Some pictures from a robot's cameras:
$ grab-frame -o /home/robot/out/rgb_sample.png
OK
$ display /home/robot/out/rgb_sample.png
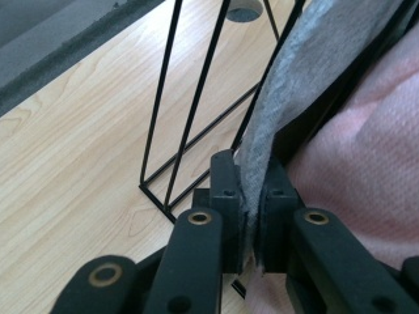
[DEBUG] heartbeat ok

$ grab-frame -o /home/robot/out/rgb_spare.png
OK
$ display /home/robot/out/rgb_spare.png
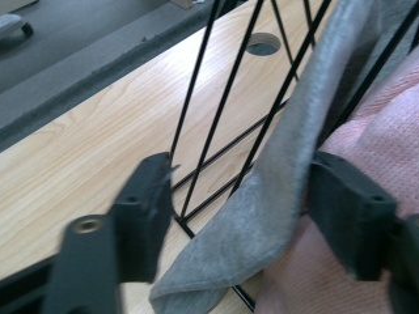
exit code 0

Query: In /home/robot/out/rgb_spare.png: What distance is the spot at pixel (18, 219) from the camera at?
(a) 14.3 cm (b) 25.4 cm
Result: b
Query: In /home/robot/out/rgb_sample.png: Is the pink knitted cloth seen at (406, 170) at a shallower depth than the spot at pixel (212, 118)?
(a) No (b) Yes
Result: b
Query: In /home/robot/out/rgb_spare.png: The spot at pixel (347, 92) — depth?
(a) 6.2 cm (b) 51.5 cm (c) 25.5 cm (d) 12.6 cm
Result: d
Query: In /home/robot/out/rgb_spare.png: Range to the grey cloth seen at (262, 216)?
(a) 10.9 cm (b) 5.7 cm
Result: a
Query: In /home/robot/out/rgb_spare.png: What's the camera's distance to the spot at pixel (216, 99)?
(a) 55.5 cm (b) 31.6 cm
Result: b
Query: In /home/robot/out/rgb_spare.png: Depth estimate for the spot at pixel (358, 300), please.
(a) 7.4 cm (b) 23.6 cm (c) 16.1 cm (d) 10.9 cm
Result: d
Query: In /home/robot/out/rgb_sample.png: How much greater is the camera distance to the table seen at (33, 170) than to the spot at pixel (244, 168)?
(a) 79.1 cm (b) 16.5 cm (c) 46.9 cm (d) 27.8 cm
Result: b
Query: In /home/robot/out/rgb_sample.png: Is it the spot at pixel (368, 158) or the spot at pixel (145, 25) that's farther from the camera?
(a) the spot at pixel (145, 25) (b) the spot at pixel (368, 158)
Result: a
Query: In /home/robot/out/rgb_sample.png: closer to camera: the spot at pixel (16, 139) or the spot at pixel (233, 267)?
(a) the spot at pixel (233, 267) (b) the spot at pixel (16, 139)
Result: a
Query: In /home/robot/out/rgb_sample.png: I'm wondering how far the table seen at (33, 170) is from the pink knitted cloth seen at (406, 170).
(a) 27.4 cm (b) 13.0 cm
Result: a
